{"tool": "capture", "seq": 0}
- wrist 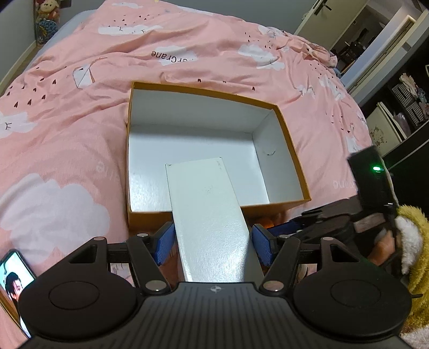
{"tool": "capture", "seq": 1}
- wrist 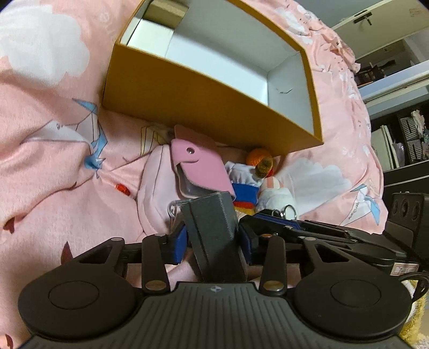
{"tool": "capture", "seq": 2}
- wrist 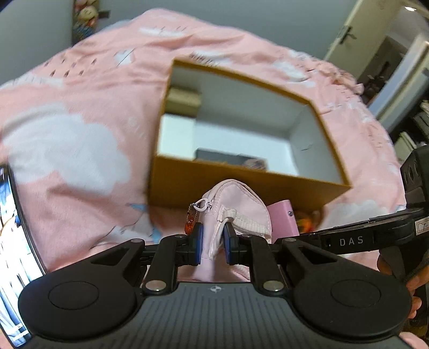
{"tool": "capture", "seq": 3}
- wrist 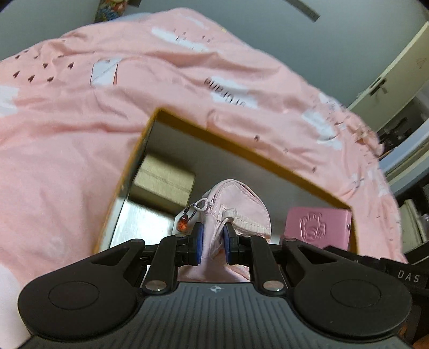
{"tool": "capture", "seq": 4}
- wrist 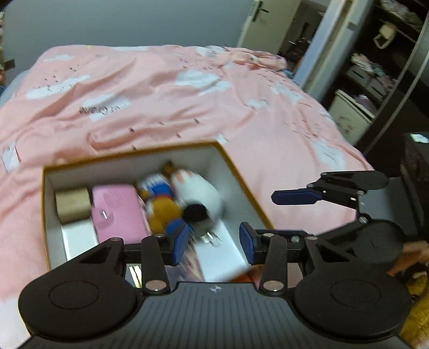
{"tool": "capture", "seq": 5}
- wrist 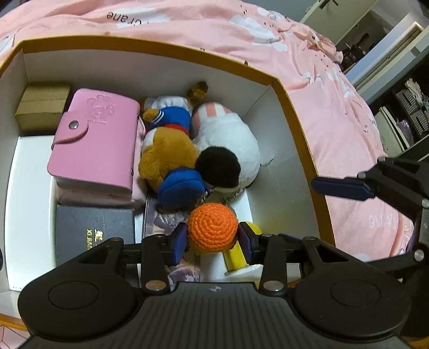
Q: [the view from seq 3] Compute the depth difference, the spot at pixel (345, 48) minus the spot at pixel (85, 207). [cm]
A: 116 cm.
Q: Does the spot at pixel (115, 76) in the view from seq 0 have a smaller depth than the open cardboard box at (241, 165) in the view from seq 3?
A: No.
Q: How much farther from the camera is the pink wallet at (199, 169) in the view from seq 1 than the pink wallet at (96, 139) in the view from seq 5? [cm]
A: 8 cm.
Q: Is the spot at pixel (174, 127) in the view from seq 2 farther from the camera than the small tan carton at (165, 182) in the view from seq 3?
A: Yes.
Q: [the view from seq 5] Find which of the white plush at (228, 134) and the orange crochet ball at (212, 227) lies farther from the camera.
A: The white plush.
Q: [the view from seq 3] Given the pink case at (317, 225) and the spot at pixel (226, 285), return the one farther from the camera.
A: The pink case at (317, 225).
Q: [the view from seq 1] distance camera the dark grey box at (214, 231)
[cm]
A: 13 cm.
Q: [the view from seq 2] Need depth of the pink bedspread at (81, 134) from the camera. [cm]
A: 17 cm.
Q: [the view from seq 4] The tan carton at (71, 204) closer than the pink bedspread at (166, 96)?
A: Yes.
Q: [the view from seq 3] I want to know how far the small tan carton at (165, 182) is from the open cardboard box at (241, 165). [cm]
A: 8 cm.
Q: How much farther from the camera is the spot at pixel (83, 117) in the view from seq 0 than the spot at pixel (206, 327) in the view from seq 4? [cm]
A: 26 cm.
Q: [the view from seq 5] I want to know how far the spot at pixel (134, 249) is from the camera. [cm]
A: 9 cm.
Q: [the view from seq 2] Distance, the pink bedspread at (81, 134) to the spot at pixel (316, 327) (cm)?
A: 23 cm.
